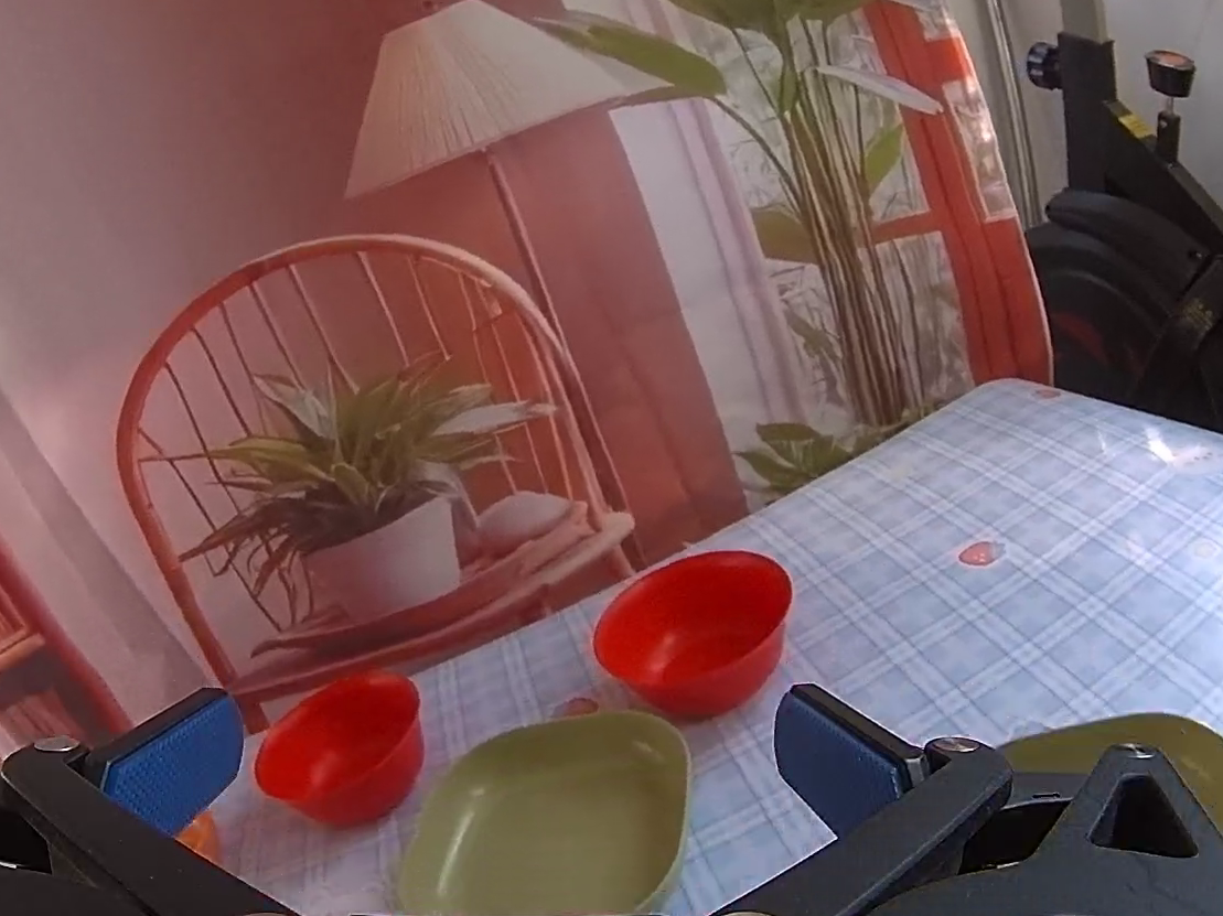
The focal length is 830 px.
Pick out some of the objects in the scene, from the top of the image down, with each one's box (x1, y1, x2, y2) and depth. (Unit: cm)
red bowl: [593, 551, 793, 719], 49.1 cm
red bowl: [254, 670, 423, 827], 52.4 cm

